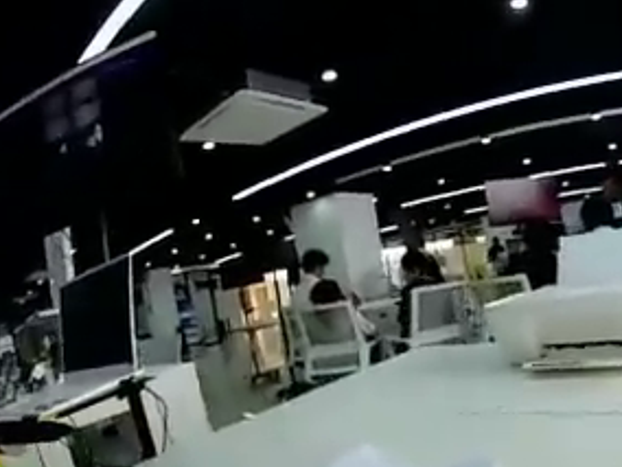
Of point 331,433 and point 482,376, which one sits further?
point 482,376

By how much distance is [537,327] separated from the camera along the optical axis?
0.859 meters

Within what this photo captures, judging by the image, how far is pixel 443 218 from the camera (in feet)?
17.973

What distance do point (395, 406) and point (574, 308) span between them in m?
0.411

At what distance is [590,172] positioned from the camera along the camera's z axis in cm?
506.8

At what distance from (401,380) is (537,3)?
3.250 metres

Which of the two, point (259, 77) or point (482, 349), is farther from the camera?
point (259, 77)

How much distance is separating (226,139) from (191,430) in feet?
8.701

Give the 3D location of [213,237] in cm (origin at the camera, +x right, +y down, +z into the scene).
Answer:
(-121.8, 1.6, 571.9)

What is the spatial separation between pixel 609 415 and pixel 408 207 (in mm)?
5257

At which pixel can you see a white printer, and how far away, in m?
(588, 321), 0.792 m

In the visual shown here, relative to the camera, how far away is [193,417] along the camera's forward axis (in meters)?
2.178

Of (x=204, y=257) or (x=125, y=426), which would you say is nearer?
(x=125, y=426)

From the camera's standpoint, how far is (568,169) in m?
5.168

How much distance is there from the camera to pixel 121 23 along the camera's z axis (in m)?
2.140

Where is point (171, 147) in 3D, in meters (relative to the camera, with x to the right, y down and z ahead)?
(-0.292, -0.188, 0.929)

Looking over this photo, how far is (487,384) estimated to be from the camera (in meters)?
0.792

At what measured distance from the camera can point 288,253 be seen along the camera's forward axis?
5.325 meters
